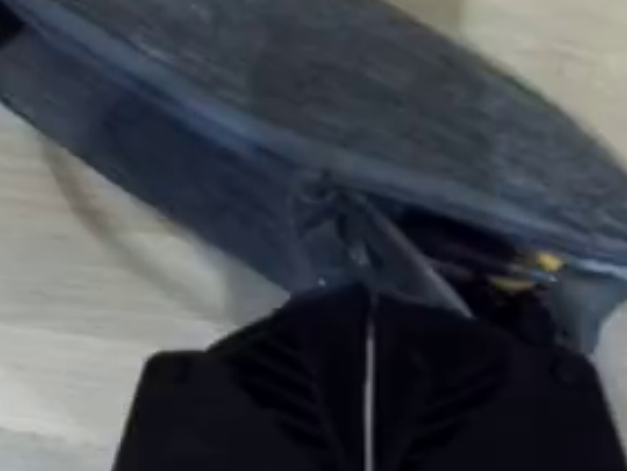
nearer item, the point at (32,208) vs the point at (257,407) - the point at (257,407)
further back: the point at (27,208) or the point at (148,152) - the point at (27,208)
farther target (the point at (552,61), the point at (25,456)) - the point at (25,456)
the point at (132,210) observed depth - 29.1 centimetres
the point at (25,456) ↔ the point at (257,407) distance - 22.3 centimetres
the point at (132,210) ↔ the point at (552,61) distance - 15.3 centimetres
